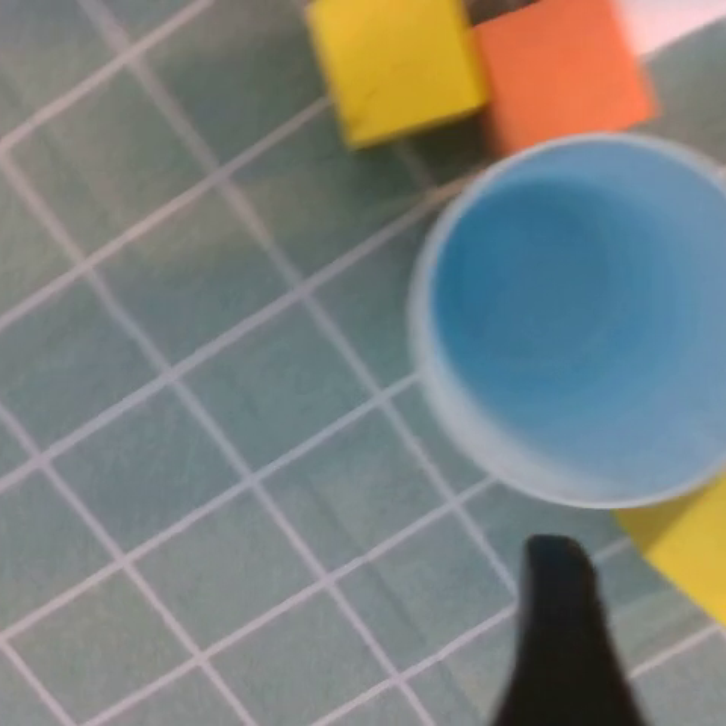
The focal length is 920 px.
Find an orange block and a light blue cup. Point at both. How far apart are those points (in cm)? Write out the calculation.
Orange block: pixel (561, 67), depth ~ 22.0 cm
Light blue cup: pixel (605, 316), depth ~ 26.4 cm
Gap in the image plane ~ 6.0 cm
Depth gap = 26.4 - 22.0 = 4.4 cm
Distance = sqrt(gap in the image plane**2 + depth gap**2) = sqrt(6.0**2 + 4.4**2) = 7.4 cm
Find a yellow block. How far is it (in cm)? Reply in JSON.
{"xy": [723, 540], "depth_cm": 24.3}
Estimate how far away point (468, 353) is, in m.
0.263
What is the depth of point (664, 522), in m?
0.246
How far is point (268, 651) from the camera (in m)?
0.284
